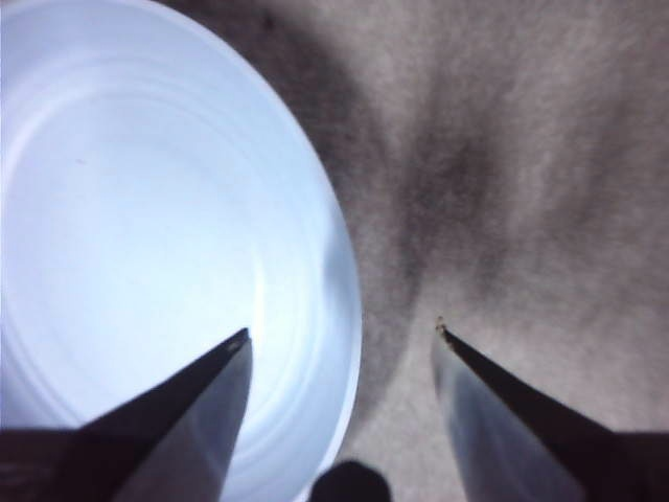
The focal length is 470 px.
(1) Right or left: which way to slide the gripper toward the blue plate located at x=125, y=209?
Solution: Left
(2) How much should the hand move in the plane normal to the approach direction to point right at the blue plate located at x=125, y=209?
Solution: 8.3 cm to the left, 2.1 cm up
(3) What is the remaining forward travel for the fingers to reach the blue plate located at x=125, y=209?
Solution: 7.0 cm
